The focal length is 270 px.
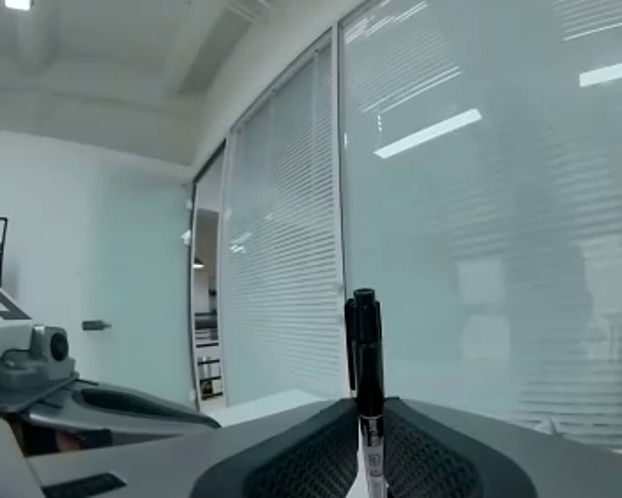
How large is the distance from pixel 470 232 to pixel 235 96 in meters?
1.98

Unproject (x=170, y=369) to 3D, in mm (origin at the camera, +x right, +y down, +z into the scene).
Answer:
(-1229, 986, 2130)

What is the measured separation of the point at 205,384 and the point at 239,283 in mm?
1442

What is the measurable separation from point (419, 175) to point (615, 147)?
45.5cm

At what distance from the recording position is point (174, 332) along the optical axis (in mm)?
2219

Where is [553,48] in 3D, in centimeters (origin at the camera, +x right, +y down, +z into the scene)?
(51.5, -48.7, 37.1)

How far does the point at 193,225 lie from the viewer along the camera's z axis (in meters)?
2.44

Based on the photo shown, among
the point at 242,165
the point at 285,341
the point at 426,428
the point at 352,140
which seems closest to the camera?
the point at 426,428

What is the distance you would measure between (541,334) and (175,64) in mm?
3284

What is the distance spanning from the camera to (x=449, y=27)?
602 millimetres

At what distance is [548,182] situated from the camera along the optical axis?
15.31 inches

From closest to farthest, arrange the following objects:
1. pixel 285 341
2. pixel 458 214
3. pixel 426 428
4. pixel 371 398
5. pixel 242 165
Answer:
1. pixel 426 428
2. pixel 371 398
3. pixel 458 214
4. pixel 285 341
5. pixel 242 165

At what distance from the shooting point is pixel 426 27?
67.2 centimetres

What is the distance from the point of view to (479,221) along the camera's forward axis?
50.4 cm

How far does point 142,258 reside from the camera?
7.182ft

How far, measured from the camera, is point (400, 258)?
66.8 centimetres

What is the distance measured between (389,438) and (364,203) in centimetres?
74.3

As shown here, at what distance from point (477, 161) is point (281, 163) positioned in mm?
887

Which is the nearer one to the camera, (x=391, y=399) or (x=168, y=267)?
(x=391, y=399)

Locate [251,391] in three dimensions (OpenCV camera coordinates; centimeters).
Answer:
(-31.6, 68.9, 124.8)

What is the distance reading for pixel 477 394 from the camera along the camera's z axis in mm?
456

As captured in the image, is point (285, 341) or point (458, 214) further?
point (285, 341)

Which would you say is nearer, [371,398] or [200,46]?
[371,398]
